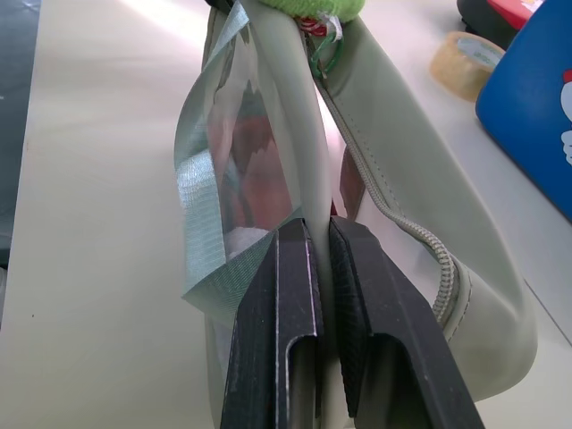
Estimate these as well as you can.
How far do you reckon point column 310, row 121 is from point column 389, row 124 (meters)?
0.045 meters
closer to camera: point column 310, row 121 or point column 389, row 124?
point column 310, row 121
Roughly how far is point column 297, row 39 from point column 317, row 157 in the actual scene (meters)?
0.057 meters
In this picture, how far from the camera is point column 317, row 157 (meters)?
0.101 meters
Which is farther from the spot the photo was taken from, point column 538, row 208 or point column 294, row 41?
point column 538, row 208
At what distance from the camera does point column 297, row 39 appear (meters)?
0.130 meters
